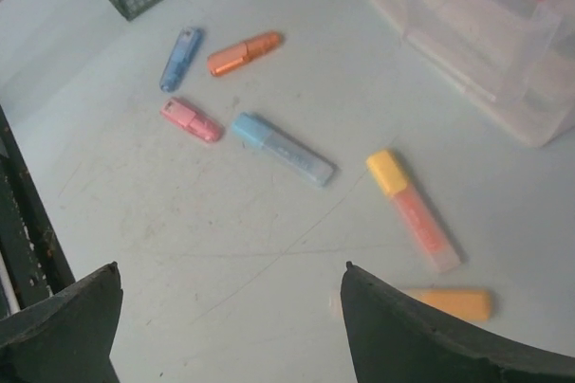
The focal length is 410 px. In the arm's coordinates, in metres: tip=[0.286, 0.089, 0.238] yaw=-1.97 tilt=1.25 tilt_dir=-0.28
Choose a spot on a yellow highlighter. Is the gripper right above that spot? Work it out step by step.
Yellow highlighter: pixel (464, 303)
Where the gripper would land: (323, 329)
Error right in the image ≈ 0.107 m
Error up in the image ≈ 0.013 m
Image right, in the arm's axes = (cos(yaw), sin(yaw)) = (cos(-1.97), sin(-1.97)) = (-0.389, -0.921)
Image up, in the arm's axes = (-sin(yaw), cos(yaw)) = (0.921, -0.389)
Move = error right * image right + error up * image up = 0.107 * (-0.389, -0.921) + 0.013 * (0.921, -0.389) = (-0.030, -0.104) m
Goal = tip + move = (0.286, 0.089) + (-0.030, -0.104) = (0.256, -0.015) m
Distance to move = sqrt((-0.030)^2 + (-0.104)^2) = 0.108 m
Lined up (within 0.02 m)? 0.108 >= 0.02, so no
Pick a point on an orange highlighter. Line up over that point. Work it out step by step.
Orange highlighter: pixel (235, 56)
Where the gripper would land: (323, 329)
Error right in the image ≈ -0.072 m
Error up in the image ≈ 0.296 m
Image right, in the arm's axes = (cos(yaw), sin(yaw)) = (cos(-1.97), sin(-1.97)) = (-0.389, -0.921)
Image up, in the arm's axes = (-sin(yaw), cos(yaw)) = (0.921, -0.389)
Move = error right * image right + error up * image up = -0.072 * (-0.389, -0.921) + 0.296 * (0.921, -0.389) = (0.301, -0.049) m
Goal = tip + move = (0.286, 0.089) + (0.301, -0.049) = (0.587, 0.040) m
Distance to move = sqrt(0.301^2 + (-0.049)^2) = 0.305 m
Lined up to begin with (within 0.02 m)? 0.305 >= 0.02, so no
